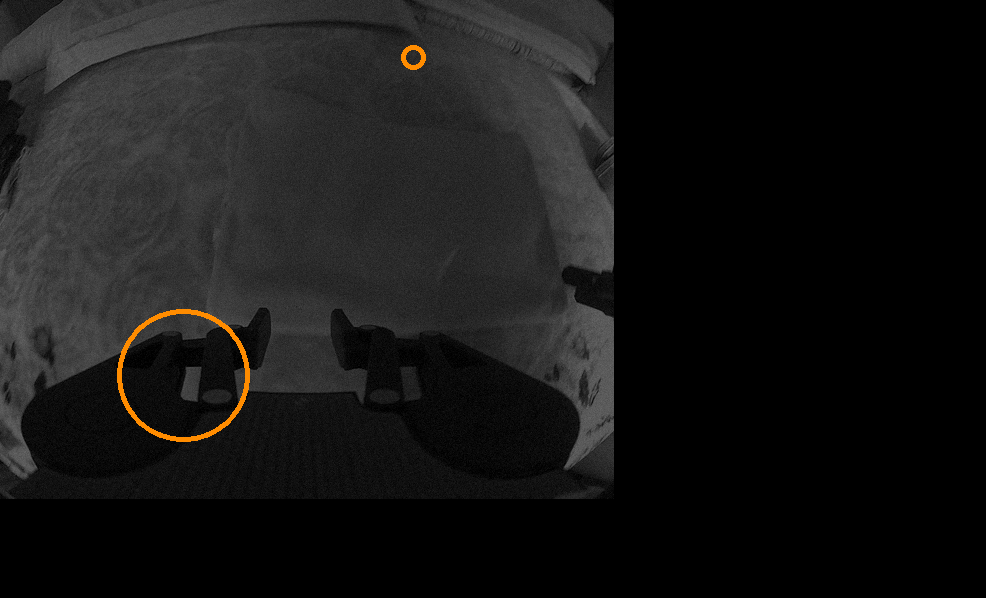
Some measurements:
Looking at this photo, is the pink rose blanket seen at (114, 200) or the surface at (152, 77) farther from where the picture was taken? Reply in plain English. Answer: It would be the surface at (152, 77).
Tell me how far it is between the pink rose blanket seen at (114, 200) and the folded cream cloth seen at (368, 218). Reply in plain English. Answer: Looks like 27.5 centimeters.
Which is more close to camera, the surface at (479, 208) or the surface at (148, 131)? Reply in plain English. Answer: The surface at (479, 208).
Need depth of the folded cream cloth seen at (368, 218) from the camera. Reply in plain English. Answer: 26.1 centimeters from the camera.
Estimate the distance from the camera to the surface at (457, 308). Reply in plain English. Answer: Looks like 23.1 centimeters.
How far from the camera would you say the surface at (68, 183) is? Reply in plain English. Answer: That's 28.1 centimeters.
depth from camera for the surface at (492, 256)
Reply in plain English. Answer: 25.1 centimeters.
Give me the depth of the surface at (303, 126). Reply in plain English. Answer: I'd say 28.8 centimeters.
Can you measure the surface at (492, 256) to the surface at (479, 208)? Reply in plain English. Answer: Around 5.5 centimeters.
